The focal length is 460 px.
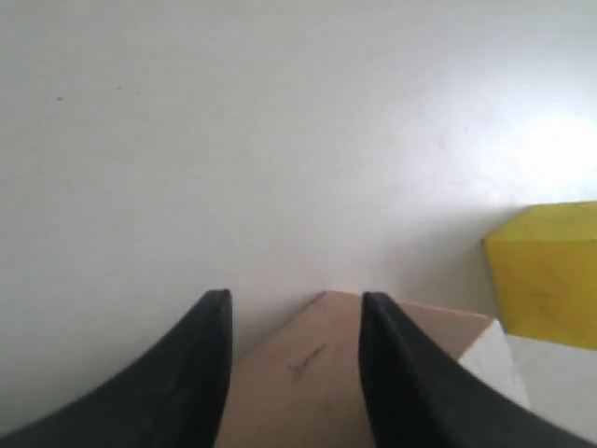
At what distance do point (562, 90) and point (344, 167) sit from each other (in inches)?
7.98

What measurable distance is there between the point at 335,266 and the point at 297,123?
0.214 feet

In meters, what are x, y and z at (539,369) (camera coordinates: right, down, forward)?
(0.150, 0.103, 0.287)

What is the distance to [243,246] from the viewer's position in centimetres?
18.1

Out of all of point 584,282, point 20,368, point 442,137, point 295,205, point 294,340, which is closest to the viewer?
point 20,368

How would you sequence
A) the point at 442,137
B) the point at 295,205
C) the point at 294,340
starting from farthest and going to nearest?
the point at 442,137, the point at 295,205, the point at 294,340

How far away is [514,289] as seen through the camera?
0.250 meters

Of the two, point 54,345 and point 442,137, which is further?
point 442,137

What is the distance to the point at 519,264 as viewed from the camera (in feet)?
0.795

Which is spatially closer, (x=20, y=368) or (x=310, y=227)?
(x=20, y=368)

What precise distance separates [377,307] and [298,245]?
9.1 cm

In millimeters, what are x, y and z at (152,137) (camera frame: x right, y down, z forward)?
(-51, -23, 164)

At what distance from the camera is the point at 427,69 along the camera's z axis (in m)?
0.245

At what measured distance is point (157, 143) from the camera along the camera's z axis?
0.164m

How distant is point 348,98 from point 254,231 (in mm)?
79

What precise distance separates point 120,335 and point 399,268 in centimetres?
13.1

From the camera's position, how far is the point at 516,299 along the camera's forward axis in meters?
0.251

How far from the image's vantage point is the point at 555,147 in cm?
31.0

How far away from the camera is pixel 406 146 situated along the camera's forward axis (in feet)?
0.766

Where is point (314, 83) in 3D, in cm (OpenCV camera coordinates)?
(0.8, -5.3, 20.4)

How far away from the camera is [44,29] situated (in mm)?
147

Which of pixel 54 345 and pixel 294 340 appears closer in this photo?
pixel 54 345
